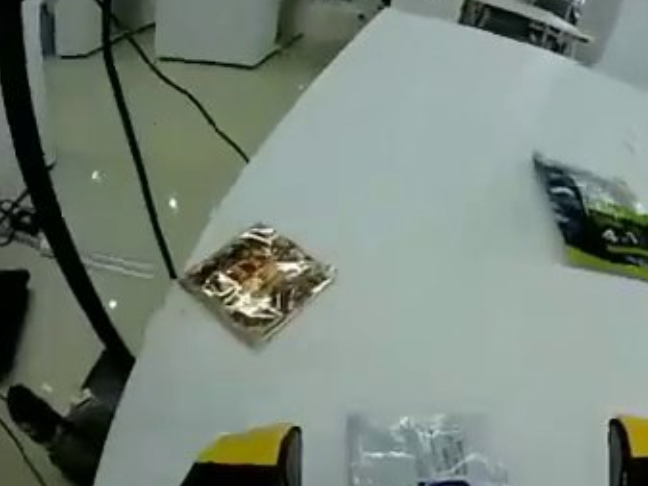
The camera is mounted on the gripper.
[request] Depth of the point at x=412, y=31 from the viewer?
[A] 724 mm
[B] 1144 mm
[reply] [A]
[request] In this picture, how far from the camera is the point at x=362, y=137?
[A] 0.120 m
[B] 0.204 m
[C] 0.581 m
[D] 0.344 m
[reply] [D]
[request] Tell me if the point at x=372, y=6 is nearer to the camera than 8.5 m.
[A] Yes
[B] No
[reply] [A]
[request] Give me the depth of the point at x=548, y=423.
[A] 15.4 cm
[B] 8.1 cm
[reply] [A]
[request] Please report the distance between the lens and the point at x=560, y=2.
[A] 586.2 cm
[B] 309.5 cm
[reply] [B]
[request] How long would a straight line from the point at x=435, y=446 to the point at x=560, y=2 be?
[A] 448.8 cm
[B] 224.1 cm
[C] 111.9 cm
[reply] [A]
